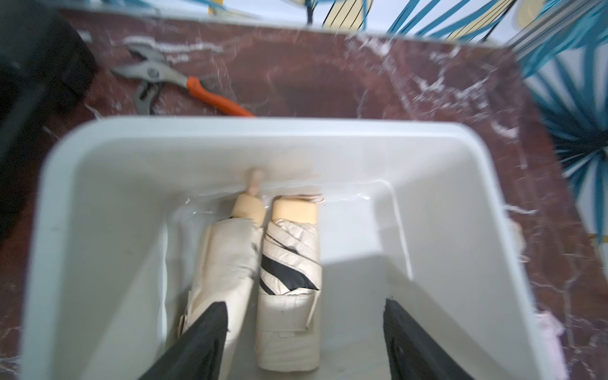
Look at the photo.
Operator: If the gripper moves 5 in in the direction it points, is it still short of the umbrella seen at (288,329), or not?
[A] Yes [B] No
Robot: B
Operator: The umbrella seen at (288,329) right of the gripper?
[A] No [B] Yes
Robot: A
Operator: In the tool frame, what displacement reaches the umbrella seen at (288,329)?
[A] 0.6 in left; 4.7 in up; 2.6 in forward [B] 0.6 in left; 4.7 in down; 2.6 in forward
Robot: B
